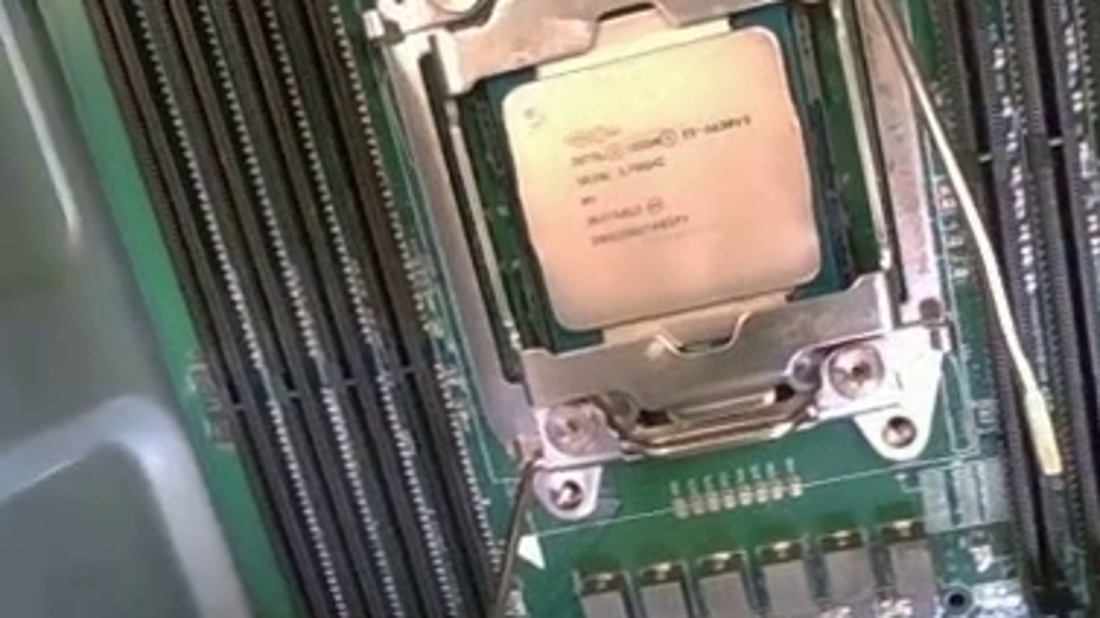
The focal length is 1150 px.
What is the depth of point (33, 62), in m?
0.177
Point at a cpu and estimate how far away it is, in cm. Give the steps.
Location: (657, 167)
Opposite edges: (520, 207), (801, 142)
Apparent span = sqrt((801 - 520)^2 + (207 - 142)^2) = 288 px
True span: about 4.3 cm
Depth = focal length * true span / apparent span = 1150 * 4.3 / 288 = 17.2 cm
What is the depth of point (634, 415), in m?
0.186
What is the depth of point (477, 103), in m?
0.174
